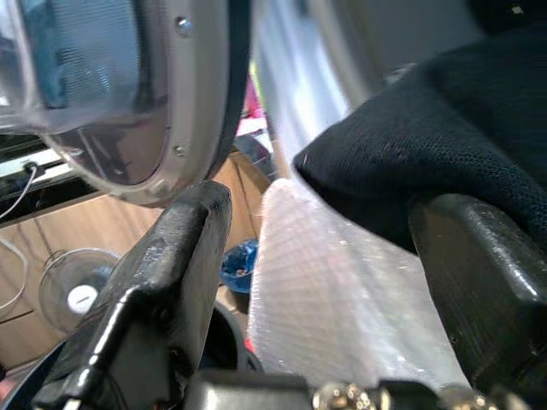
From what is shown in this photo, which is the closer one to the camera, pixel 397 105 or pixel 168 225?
pixel 168 225

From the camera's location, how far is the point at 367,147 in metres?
0.095

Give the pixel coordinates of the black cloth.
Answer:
(445, 127)

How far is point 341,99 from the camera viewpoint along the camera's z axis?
0.181 meters

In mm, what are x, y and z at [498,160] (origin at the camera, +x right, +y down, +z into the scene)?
(51, -10, 77)

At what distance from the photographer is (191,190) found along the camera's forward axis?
0.279 feet

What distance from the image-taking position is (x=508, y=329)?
2.39 inches

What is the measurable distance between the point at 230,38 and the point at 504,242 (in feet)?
0.565

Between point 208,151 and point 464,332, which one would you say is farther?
point 208,151

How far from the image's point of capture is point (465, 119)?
9.5 centimetres

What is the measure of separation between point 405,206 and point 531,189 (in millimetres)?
30

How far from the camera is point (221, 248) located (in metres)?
0.090

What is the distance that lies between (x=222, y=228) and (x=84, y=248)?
1.103 m

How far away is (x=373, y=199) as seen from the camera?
0.101 meters

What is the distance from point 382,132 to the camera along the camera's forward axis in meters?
0.094

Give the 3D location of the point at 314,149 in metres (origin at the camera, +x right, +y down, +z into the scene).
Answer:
(0.015, -0.020, 0.128)

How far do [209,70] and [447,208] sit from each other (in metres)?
0.162

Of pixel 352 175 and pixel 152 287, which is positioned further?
pixel 352 175
